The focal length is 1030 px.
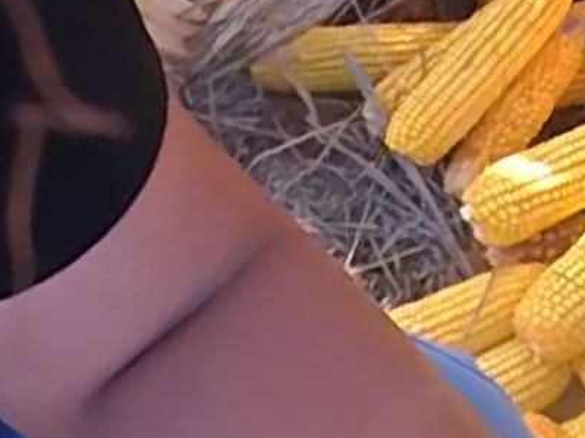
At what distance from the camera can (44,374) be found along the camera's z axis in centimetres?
30.4

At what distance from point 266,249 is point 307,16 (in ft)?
1.735

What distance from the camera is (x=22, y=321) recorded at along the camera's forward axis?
28.7 centimetres

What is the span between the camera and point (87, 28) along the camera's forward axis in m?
0.287

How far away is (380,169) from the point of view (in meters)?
0.821

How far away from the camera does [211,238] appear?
319mm

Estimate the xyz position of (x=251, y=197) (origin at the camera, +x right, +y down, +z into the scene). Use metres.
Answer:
(-0.013, -0.007, 0.337)

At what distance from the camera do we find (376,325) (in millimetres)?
320

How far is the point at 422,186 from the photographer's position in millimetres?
806

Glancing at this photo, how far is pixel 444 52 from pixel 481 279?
0.635 feet

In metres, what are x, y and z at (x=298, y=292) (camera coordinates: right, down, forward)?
(0.002, 0.022, 0.321)

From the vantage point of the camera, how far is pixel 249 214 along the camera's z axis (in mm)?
333

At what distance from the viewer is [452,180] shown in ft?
2.635

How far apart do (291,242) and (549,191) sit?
1.424 ft

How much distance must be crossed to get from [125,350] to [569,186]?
49.2cm

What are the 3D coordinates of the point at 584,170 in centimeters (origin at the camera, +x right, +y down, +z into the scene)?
(21.2, -3.4, 73.1)
